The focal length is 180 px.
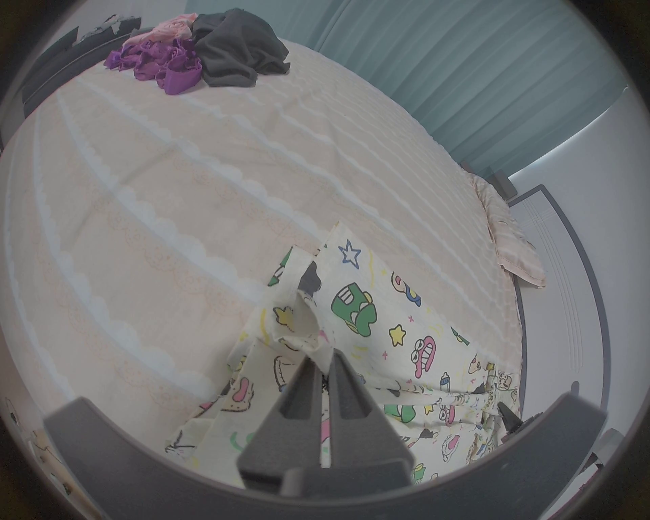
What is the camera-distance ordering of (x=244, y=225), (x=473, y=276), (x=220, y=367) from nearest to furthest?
(x=220, y=367), (x=244, y=225), (x=473, y=276)

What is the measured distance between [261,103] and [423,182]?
368 mm

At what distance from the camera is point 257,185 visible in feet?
0.500

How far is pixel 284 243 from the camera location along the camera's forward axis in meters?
0.145

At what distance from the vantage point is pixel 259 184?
0.154 meters

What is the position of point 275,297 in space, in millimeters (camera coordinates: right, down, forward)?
(-36, 28, 126)

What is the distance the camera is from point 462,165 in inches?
43.21

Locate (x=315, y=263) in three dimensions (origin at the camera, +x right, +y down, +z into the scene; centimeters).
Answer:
(-0.7, 0.3, 14.9)

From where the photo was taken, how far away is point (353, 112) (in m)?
0.337

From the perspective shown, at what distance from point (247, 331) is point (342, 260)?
100mm

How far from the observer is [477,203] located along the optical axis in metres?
0.651

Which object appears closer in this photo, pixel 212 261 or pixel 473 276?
pixel 212 261

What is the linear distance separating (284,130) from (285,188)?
0.109 metres

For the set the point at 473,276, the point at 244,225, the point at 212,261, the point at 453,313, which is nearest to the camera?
the point at 212,261

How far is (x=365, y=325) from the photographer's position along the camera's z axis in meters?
0.148

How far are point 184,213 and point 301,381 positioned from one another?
0.469 feet

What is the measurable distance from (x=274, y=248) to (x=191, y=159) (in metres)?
0.125

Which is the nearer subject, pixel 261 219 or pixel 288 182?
pixel 261 219

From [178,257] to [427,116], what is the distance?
1541mm

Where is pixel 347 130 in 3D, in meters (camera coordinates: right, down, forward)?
(0.043, -0.240, 0.278)

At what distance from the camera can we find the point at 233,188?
5.55 inches

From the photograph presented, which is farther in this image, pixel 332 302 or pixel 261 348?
pixel 332 302

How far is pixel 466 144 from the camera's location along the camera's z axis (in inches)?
37.17
